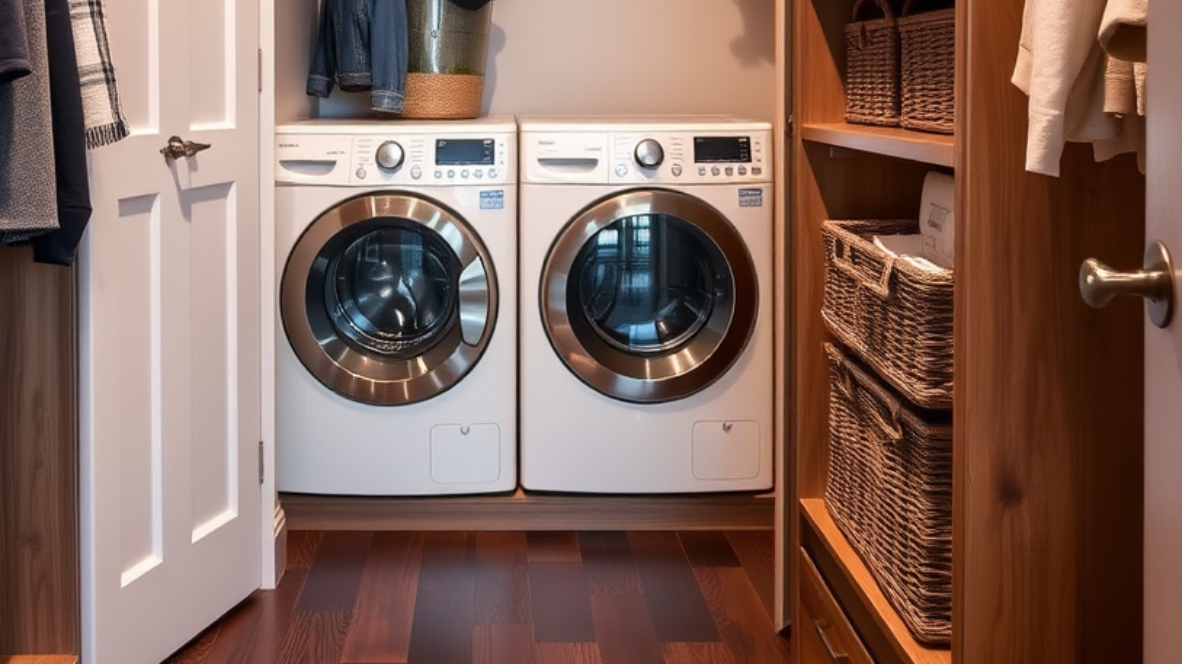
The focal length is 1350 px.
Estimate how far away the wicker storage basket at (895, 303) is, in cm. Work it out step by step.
Edge pixels: (911, 222), (912, 403)
Actual size ≈ 22.8 cm
Apparent size = √((912 - 911)² + (403 - 222)²) = 181 px
Distance = focal length × actual size / apparent size = 1350 × 22.8 / 181 = 170.1 cm
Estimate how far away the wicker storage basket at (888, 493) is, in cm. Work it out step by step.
Edge pixels: (830, 343), (948, 645)
Actual size ≈ 40.7 cm
Apparent size = √((948 - 830)² + (645 - 343)²) = 324 px
Distance = focal length × actual size / apparent size = 1350 × 40.7 / 324 = 169.6 cm
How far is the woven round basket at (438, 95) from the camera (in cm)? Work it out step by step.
Edge pixels: (404, 95), (482, 94)
Actual size ≈ 19.0 cm
Apparent size = √((482 - 404)² + (95 - 94)²) = 78 px
Distance = focal length × actual size / apparent size = 1350 × 19.0 / 78 = 328.8 cm
